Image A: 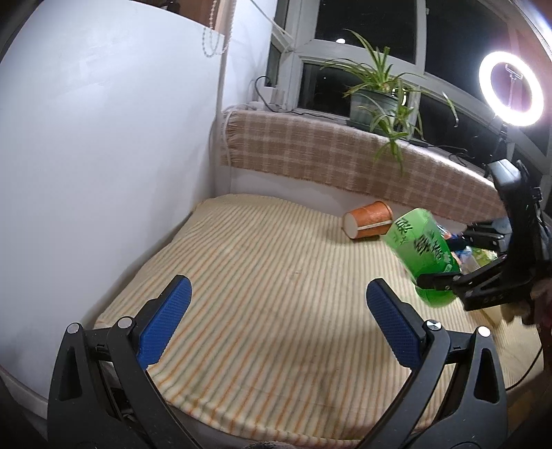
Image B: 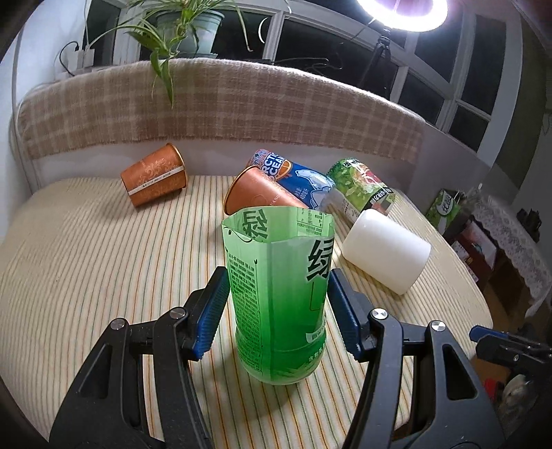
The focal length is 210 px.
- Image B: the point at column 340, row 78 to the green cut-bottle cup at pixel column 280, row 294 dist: 1.328 m
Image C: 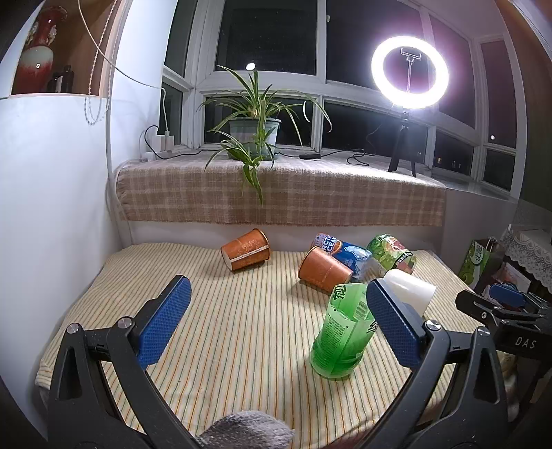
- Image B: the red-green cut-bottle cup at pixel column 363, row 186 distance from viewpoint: 0.276 m
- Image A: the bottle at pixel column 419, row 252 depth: 0.176 m
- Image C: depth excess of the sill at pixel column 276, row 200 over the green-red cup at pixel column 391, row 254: 0.108 m
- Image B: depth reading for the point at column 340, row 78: 1.021 m
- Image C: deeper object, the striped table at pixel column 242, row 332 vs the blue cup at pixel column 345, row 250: the blue cup
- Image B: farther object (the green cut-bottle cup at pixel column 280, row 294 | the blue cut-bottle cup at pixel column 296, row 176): the blue cut-bottle cup
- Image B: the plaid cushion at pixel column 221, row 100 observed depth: 0.284 m
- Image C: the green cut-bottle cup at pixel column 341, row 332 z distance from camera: 0.175 m
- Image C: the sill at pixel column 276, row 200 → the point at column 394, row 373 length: 0.407 m
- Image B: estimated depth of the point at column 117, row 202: 0.249 m
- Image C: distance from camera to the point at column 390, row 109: 1.109 m
